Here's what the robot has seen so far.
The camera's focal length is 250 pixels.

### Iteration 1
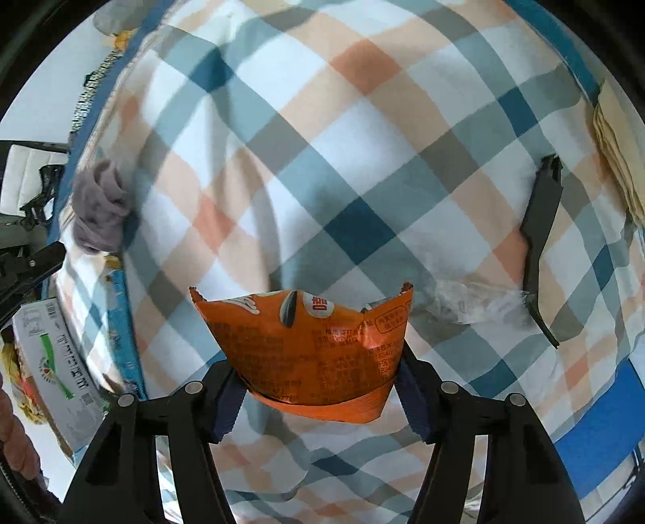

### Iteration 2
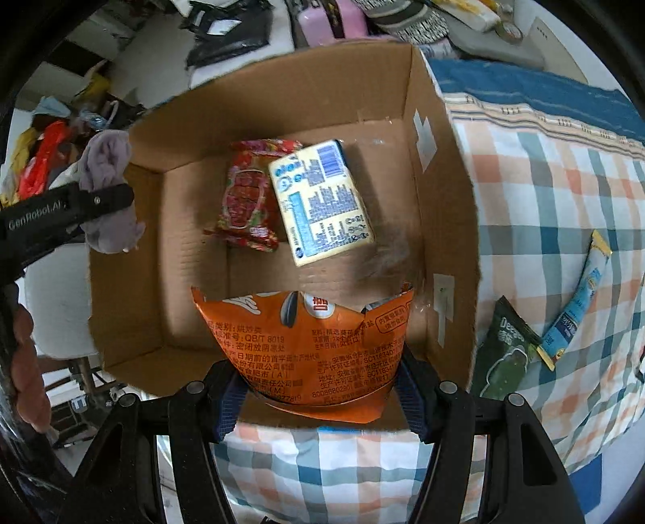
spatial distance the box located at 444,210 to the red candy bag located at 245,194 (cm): 17.4
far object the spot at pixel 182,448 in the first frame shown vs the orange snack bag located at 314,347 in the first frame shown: orange snack bag located at 314,347 in the first frame shown
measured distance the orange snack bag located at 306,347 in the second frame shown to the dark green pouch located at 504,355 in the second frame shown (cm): 19.4
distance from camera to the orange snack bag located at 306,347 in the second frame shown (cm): 7.9
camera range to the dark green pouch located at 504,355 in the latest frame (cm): 16.6
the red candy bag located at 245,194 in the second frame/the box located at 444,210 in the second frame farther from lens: red candy bag
